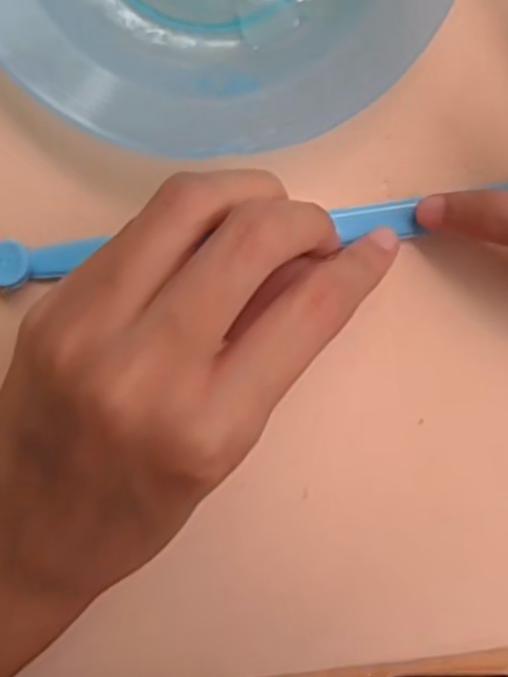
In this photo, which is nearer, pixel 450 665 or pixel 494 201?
pixel 494 201

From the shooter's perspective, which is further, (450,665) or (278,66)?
(450,665)

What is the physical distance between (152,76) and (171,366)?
0.255ft

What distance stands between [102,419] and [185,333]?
26 mm

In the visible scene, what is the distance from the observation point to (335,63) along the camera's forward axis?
0.572ft

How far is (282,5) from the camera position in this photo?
18.0 cm

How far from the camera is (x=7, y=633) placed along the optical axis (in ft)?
0.646

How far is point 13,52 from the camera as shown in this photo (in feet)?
0.546

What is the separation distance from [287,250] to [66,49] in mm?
79

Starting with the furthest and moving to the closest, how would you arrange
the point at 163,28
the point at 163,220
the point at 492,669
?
the point at 492,669
the point at 163,28
the point at 163,220

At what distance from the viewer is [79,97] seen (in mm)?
170

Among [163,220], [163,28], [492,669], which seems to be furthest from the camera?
[492,669]

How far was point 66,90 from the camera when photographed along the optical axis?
0.169m

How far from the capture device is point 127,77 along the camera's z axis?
0.571 feet

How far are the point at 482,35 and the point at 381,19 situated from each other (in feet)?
0.107

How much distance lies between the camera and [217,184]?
0.534 ft

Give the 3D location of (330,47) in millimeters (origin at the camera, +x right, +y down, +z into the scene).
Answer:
(20, -77, 175)

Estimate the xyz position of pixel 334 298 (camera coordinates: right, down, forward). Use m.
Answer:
(0.019, -0.010, 0.169)

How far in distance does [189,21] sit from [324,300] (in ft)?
0.283

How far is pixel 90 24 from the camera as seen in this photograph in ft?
0.568

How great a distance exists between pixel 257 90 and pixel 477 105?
0.065 meters

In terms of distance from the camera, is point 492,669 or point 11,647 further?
point 492,669

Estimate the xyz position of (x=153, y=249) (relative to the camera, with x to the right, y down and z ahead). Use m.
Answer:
(-0.023, -0.021, 0.159)
